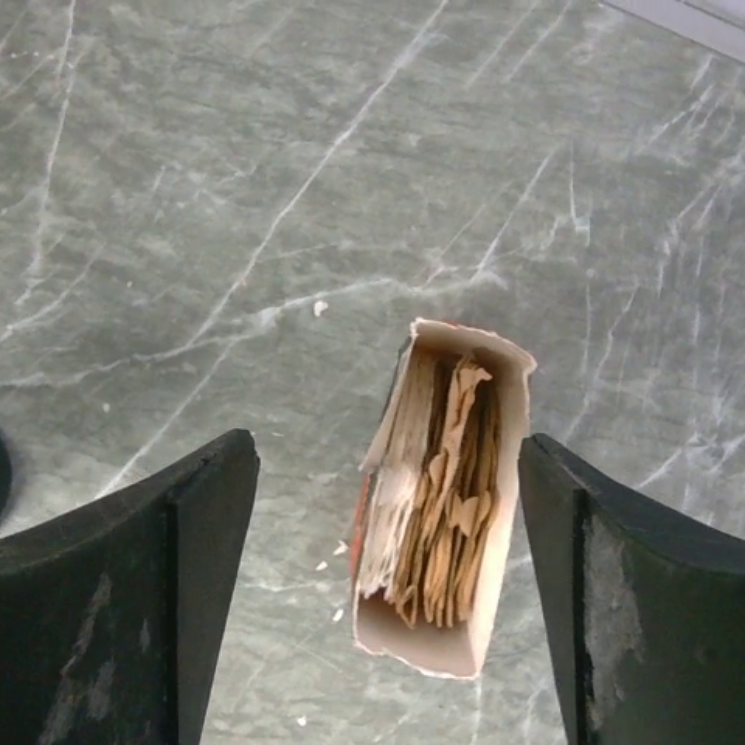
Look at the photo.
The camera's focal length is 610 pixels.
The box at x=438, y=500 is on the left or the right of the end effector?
right

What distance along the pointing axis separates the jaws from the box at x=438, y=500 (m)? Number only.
0.041

